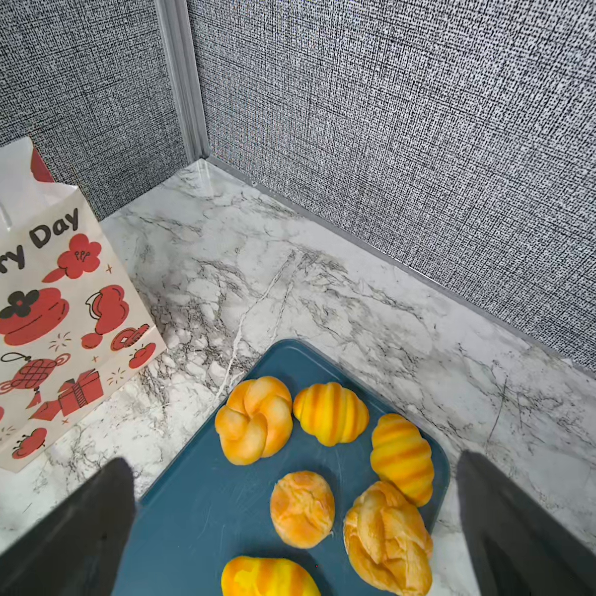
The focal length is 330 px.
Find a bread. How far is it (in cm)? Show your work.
Pixel: (388, 541)
Opposite edges: (344, 538), (431, 538)
Apparent span = 431 - 344 = 87 px
True span ~ 8.6 cm
Depth = focal length * true span / apparent span = 330 * 8.6 / 87 = 32.6 cm
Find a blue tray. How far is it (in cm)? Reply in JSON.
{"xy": [202, 522], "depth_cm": 36.3}
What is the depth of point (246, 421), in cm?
39.7
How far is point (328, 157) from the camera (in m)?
0.607
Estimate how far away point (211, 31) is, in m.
0.615
